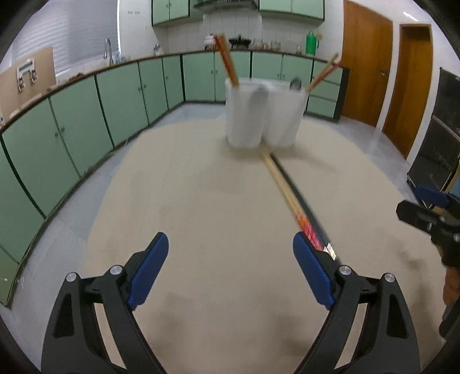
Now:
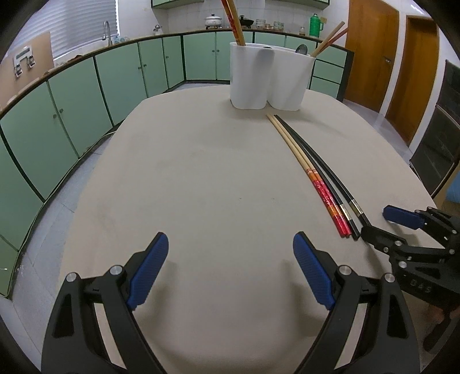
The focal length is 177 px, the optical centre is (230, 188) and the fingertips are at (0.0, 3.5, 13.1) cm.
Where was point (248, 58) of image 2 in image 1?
[243, 101]
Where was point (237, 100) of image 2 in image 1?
[233, 140]
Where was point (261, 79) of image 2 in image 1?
[255, 120]
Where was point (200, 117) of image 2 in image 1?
[198, 157]
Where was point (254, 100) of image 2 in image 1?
[249, 139]
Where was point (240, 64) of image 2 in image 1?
[235, 106]
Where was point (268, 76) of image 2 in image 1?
[262, 117]
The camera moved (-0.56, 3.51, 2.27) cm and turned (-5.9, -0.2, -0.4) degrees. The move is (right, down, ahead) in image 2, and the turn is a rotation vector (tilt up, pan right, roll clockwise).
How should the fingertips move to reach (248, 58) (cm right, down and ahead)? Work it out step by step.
Match in image 1: (243, 101)
Lens distortion: too large to triangulate
Depth by eye ≈ 22.3 cm
Right of the camera ≈ 2.8 cm
Down from the camera ≈ -20.5 cm
Offset = (right, down, depth) − fingertips = (2.8, -20.5, 22.3) − (0.0, 3.5, 13.1) = (2.8, -24.0, 9.2) cm
Is that point where the fingertips would close? no
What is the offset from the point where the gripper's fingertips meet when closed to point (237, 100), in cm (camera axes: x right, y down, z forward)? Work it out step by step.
Match in image 1: (233, 140)
Lens distortion: too large to triangulate
Depth by eye ≈ 29.8 cm
Right of the camera ≈ 1.2 cm
Down from the camera ≈ -16.2 cm
Offset = (right, down, depth) − fingertips = (1.2, -16.2, 29.8) − (0.0, 3.5, 13.1) = (1.2, -19.7, 16.7) cm
Is that point where the fingertips would close? no
